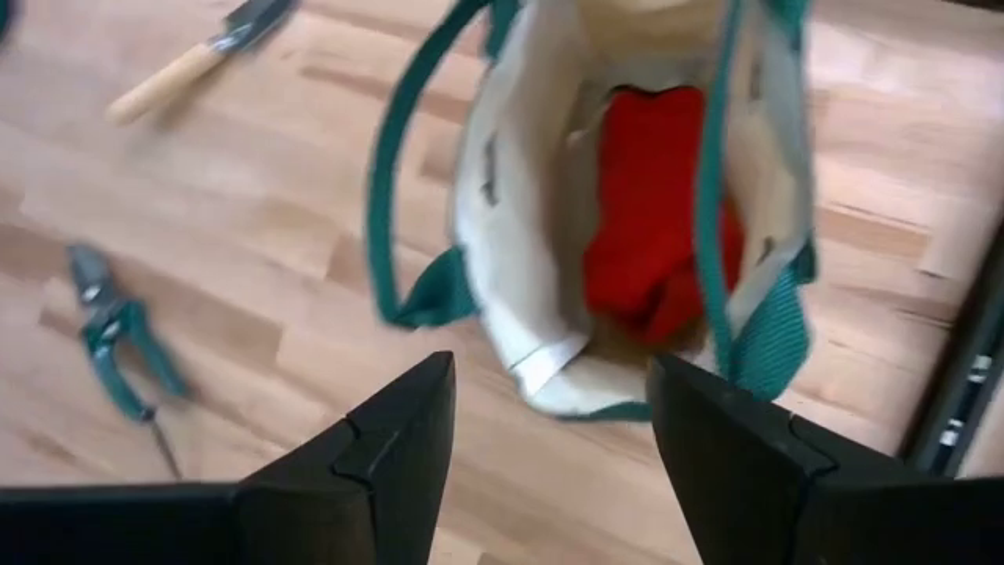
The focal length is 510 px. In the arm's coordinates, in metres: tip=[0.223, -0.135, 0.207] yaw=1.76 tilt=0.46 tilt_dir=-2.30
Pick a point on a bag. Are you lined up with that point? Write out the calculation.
Bag: pixel (576, 47)
Where the gripper would land: (625, 317)
Error right in the image ≈ -0.023 m
Error up in the image ≈ 0.140 m
Image right, in the arm's axes = (cos(yaw), sin(yaw)) = (cos(1.76), sin(1.76)) = (-0.188, 0.982)
Image up, in the arm's axes = (-sin(yaw), cos(yaw)) = (-0.982, -0.188)
Move = error right × image right + error up × image up = -0.023 × (-0.188, 0.982) + 0.140 × (-0.982, -0.188) = (-0.133, -0.049) m
Goal = tip + move = (0.223, -0.135) + (-0.133, -0.049) = (0.090, -0.184) m
Distance to move = √((-0.133)² + (-0.049)²) = 0.142 m
Lined up (within 0.02 m)? 0.142 ≥ 0.02, so no
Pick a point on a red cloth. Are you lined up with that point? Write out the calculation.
Red cloth: pixel (639, 266)
Where the gripper would land: (625, 317)
Error right in the image ≈ 0.008 m
Error up in the image ≈ 0.027 m
Image right, in the arm's axes = (cos(yaw), sin(yaw)) = (cos(1.76), sin(1.76)) = (-0.188, 0.982)
Image up, in the arm's axes = (-sin(yaw), cos(yaw)) = (-0.982, -0.188)
Move = error right × image right + error up × image up = 0.008 × (-0.188, 0.982) + 0.027 × (-0.982, -0.188) = (-0.028, 0.003) m
Goal = tip + move = (0.223, -0.135) + (-0.028, 0.003) = (0.195, -0.132) m
Distance to move = √((-0.028)² + 0.003²) = 0.028 m
Lined up (within 0.02 m)? 0.028 ≥ 0.02, so no
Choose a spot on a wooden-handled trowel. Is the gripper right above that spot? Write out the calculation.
Wooden-handled trowel: pixel (145, 94)
Where the gripper would land: (625, 317)
Error right in the image ≈ -0.358 m
Error up in the image ≈ 0.161 m
Image right, in the arm's axes = (cos(yaw), sin(yaw)) = (cos(1.76), sin(1.76)) = (-0.188, 0.982)
Image up, in the arm's axes = (-sin(yaw), cos(yaw)) = (-0.982, -0.188)
Move = error right × image right + error up × image up = -0.358 × (-0.188, 0.982) + 0.161 × (-0.982, -0.188) = (-0.091, -0.382) m
Goal = tip + move = (0.223, -0.135) + (-0.091, -0.382) = (0.132, -0.517) m
Distance to move = √((-0.091)² + (-0.382)²) = 0.393 m
Lined up (within 0.02 m)? 0.393 ≥ 0.02, so no
